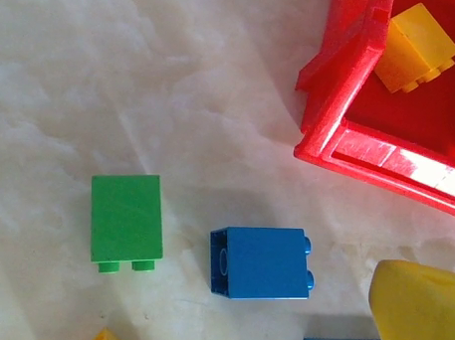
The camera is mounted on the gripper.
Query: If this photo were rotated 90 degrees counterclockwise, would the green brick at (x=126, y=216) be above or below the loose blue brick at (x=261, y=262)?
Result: below
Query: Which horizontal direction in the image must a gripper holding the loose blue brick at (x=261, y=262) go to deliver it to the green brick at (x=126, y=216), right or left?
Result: left
